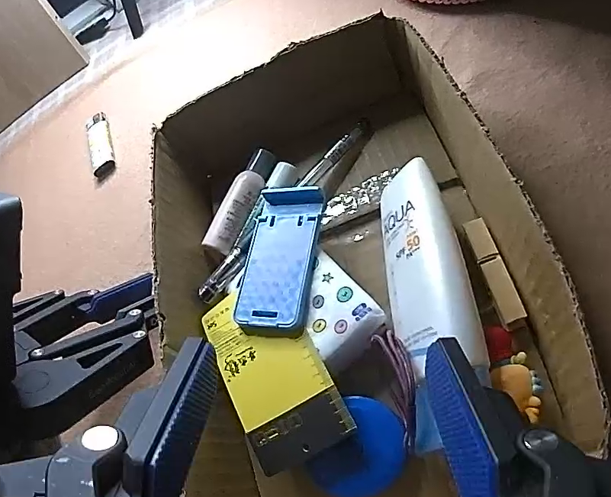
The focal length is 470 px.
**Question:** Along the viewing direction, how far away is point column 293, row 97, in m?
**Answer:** Roughly 0.284 m

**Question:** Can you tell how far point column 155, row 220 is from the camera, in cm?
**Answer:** Roughly 24.5 cm

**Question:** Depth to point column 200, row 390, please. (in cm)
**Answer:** Roughly 10.4 cm

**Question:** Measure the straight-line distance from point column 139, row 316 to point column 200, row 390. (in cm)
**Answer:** Roughly 15.4 cm

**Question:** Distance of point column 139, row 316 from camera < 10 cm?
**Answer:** No

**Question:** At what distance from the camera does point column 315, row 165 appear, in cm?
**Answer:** Roughly 28.1 cm

